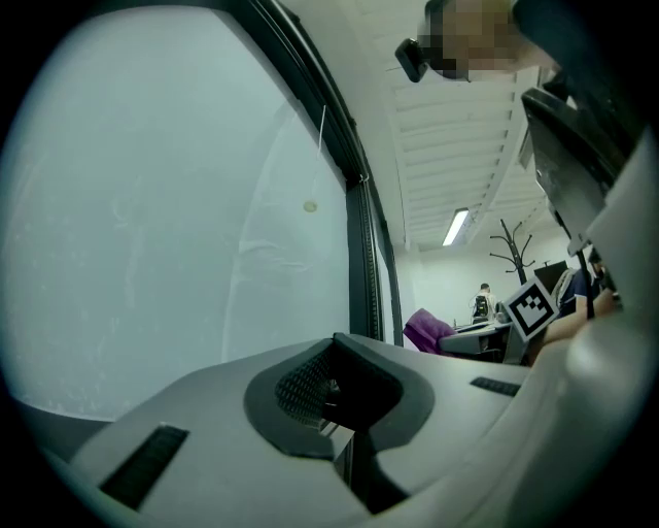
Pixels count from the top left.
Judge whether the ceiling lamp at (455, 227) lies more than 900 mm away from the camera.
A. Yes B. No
A.

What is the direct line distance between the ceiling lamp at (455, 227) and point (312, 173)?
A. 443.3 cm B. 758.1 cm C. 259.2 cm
C.

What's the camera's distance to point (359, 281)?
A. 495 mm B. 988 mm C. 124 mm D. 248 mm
A.

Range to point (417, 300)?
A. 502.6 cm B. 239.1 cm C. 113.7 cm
B.

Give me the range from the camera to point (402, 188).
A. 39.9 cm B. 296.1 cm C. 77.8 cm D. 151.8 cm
D.

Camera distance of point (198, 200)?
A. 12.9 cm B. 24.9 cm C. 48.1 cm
A.

